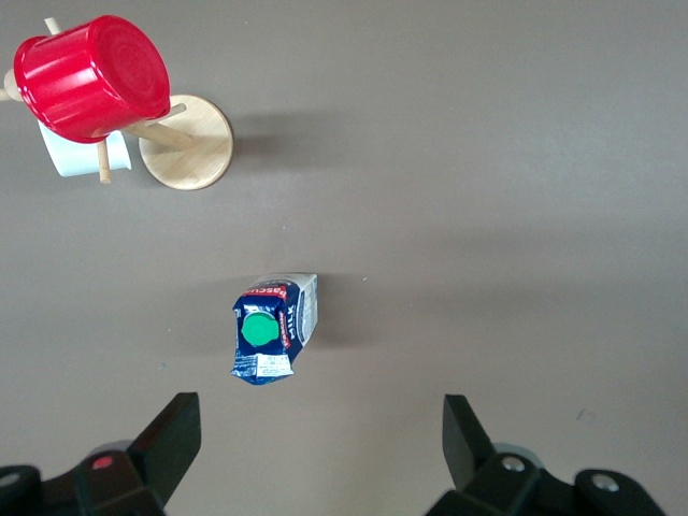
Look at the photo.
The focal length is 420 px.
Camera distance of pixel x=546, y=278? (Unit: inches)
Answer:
23.1 inches.
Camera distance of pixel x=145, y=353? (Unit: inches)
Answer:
24.1 inches.
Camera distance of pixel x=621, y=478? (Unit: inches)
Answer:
3.8 inches.
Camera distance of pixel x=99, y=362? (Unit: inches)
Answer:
24.2 inches.
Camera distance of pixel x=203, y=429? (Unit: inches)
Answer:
24.8 inches.
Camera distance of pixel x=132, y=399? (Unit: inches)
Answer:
24.6 inches.
